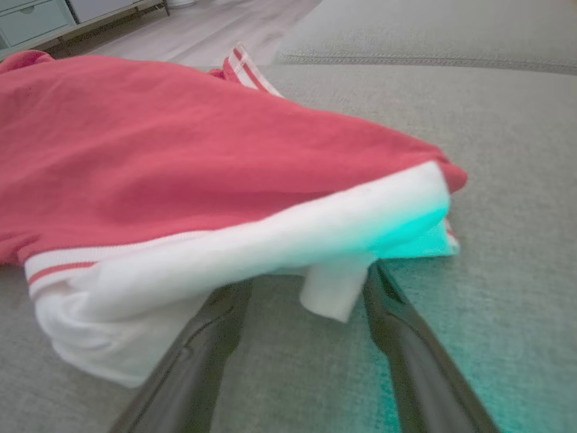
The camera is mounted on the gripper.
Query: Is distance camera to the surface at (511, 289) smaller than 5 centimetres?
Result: nope
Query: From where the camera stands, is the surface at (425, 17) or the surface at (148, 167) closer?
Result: the surface at (148, 167)
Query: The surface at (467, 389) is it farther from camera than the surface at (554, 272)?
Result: nope
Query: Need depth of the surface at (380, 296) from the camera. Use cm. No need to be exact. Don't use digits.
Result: eight centimetres
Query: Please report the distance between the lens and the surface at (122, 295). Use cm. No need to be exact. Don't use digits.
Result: eight centimetres
